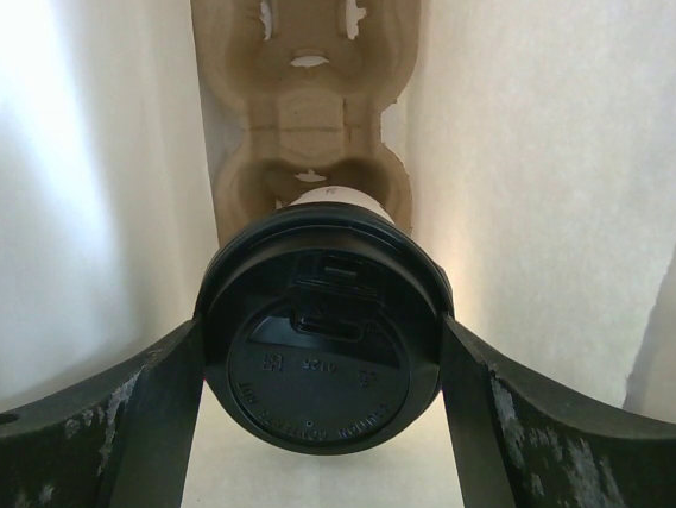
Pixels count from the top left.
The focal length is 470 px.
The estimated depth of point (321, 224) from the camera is 14.2 centimetres.
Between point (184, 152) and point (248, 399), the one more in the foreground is point (248, 399).
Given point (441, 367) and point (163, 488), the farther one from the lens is point (441, 367).
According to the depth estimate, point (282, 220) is 14.2 centimetres from the camera.
